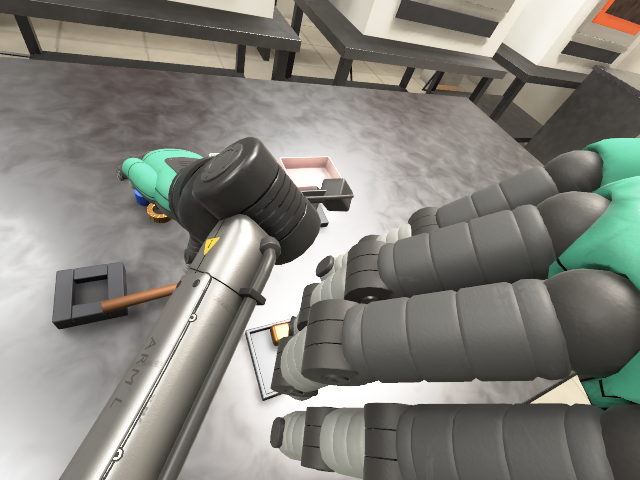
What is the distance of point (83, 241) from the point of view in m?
0.495

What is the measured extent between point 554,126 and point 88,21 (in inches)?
123.95

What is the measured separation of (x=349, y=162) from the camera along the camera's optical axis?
83.0 cm

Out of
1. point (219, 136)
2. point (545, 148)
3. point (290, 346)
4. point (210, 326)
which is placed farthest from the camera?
point (545, 148)

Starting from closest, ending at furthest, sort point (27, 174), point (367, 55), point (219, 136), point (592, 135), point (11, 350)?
point (11, 350) → point (27, 174) → point (219, 136) → point (367, 55) → point (592, 135)

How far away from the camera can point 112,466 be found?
0.345 ft

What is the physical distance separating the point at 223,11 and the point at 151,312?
1.433 m

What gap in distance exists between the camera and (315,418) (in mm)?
87

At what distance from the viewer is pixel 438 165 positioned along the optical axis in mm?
946

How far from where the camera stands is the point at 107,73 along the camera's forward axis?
79.2cm

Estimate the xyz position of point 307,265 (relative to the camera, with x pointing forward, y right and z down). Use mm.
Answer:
(581, -24, 48)

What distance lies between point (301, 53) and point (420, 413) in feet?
13.261

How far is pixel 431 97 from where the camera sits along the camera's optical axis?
4.207 feet

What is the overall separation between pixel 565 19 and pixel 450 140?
1783 millimetres

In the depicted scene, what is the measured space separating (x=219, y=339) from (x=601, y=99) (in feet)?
10.531

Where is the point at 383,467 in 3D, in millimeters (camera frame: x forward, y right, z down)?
(64, 13, 47)

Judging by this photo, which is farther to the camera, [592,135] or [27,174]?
[592,135]

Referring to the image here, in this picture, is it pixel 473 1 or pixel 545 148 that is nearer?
pixel 473 1

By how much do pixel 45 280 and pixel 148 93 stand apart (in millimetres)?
551

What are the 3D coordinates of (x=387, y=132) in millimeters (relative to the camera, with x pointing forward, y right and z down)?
(991, 216, -345)

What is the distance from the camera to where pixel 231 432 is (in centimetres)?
38.9

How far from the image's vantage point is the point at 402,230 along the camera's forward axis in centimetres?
9.5

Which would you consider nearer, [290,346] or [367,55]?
[290,346]
